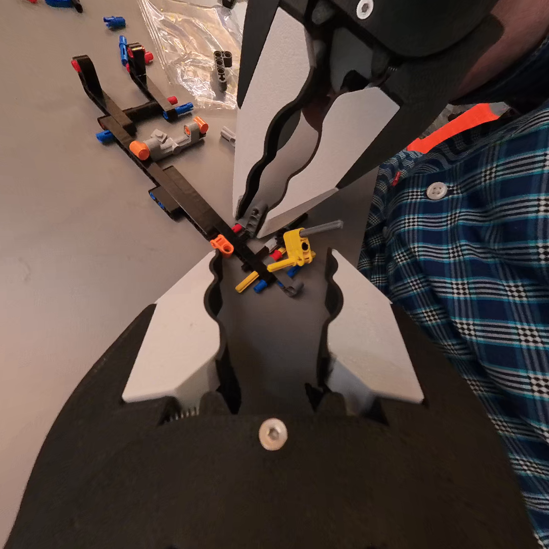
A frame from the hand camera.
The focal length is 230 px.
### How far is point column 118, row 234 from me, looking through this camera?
roughly 135 mm

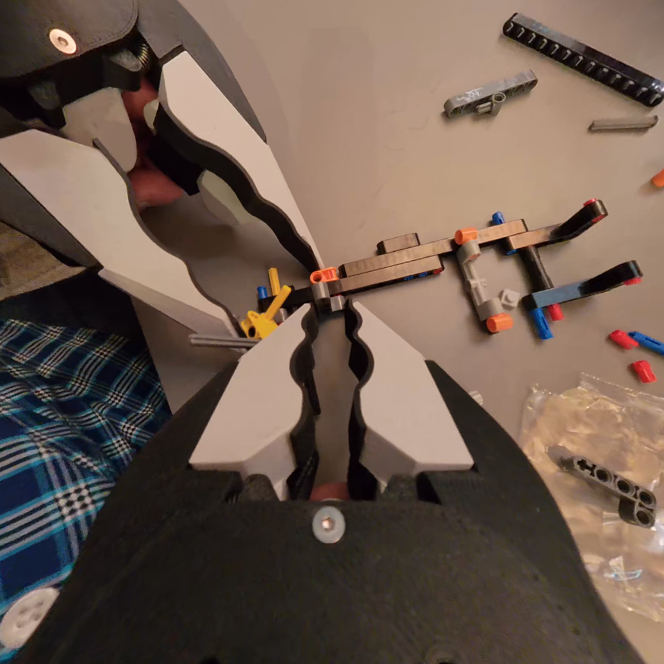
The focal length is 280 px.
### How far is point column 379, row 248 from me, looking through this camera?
roughly 157 mm

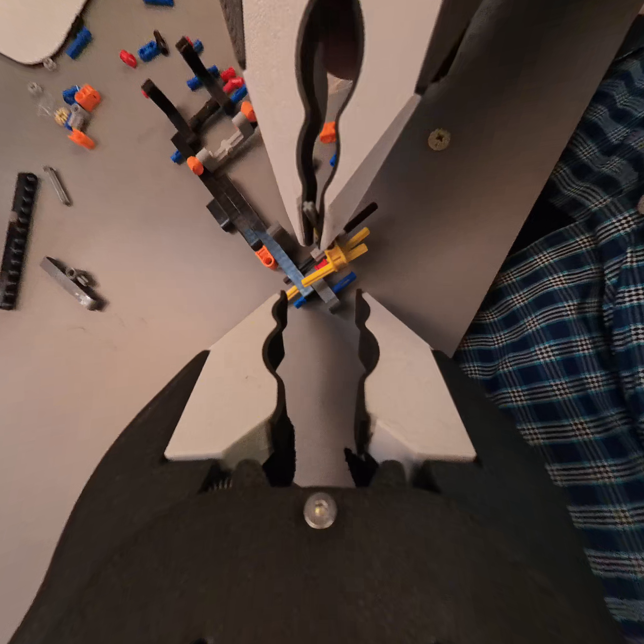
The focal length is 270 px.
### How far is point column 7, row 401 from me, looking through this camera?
roughly 197 mm

